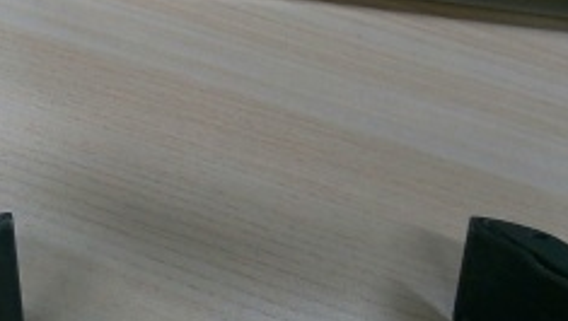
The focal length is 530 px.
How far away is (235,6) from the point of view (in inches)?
5.85

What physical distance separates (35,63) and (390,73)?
0.091 m

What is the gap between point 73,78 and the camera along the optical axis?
127mm

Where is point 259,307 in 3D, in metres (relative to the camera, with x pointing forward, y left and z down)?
(0.103, 0.005, 0.029)

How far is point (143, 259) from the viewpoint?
104mm

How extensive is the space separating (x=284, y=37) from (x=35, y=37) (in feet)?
0.216

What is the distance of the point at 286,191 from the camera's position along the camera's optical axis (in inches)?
4.66

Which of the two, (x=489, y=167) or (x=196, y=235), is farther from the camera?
(x=489, y=167)

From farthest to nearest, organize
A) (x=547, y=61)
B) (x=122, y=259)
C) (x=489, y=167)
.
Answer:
(x=547, y=61) → (x=489, y=167) → (x=122, y=259)

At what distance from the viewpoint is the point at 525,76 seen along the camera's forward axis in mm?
149

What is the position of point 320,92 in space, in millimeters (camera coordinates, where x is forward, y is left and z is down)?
(136, -8, -17)

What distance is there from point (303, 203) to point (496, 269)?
43mm

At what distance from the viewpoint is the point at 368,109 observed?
0.135m

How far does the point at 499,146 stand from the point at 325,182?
0.143ft

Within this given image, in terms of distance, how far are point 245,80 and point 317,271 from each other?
52 mm

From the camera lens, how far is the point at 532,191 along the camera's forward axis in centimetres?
12.9

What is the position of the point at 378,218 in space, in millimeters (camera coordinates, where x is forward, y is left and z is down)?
(119, -20, 13)

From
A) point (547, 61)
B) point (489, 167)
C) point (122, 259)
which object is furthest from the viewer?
point (547, 61)

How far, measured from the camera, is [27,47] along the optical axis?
0.130 m

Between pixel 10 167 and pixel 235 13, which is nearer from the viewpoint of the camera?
pixel 10 167

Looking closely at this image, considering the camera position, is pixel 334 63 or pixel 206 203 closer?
pixel 206 203

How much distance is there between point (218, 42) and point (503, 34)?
0.077 metres

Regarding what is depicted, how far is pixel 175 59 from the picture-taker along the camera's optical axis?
13.5 centimetres
